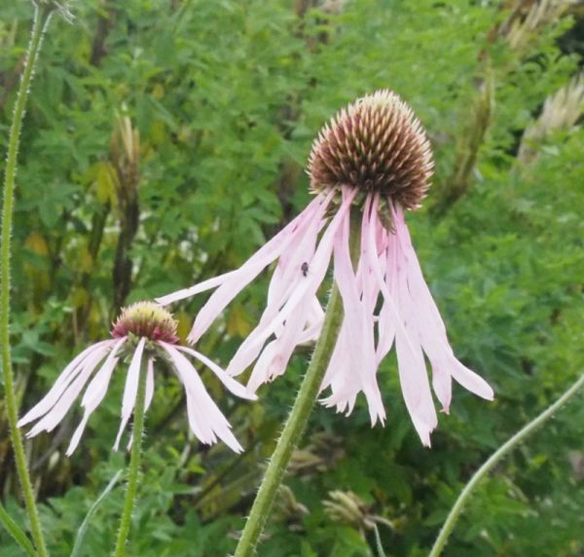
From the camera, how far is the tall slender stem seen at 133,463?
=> Approximately 40.0 centimetres.
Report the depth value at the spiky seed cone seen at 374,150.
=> About 39.3 centimetres.
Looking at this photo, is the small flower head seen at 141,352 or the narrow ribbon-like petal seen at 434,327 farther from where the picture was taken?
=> I'd go with the small flower head.
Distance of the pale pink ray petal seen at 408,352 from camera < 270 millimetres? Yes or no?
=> no
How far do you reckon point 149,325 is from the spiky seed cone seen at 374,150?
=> ~9.5 centimetres
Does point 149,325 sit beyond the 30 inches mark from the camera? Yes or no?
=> no
